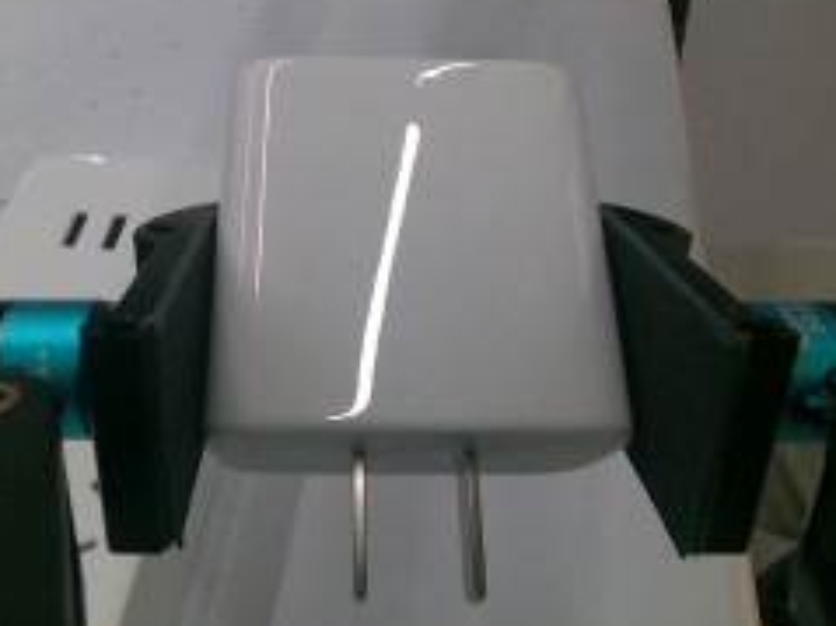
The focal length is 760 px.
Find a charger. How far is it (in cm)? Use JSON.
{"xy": [414, 337], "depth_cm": 7.7}
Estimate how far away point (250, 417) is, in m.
0.074
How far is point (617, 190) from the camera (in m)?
0.242
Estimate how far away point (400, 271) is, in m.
0.080
